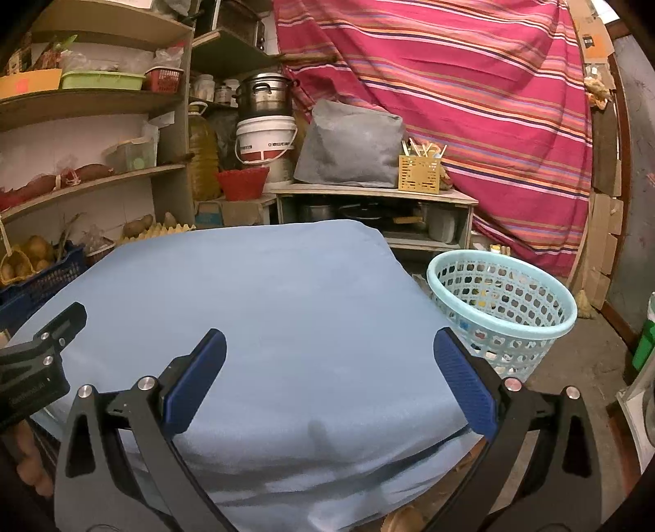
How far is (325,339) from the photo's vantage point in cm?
24.3

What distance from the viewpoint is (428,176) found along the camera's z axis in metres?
0.801

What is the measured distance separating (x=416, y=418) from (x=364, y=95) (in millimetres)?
1303

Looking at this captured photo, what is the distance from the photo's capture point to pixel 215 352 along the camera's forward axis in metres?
0.096

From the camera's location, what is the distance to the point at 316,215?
1.041 m

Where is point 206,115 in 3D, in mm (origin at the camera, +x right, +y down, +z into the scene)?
(-616, -749, 1035)

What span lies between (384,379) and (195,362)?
0.160 metres

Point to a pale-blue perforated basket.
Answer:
(502, 315)

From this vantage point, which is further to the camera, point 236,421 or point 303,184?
point 303,184

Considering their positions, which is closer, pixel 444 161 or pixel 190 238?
pixel 190 238

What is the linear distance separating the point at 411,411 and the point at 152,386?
0.563ft

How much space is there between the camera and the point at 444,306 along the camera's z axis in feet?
0.933

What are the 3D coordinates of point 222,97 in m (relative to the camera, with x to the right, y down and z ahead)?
(-0.561, -0.883, 1.072)

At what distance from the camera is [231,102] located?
112.2 centimetres

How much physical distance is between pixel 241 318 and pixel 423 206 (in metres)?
0.924

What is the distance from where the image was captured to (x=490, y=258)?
398 millimetres

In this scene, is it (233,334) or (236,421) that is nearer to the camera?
(236,421)

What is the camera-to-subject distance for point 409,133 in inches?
41.19
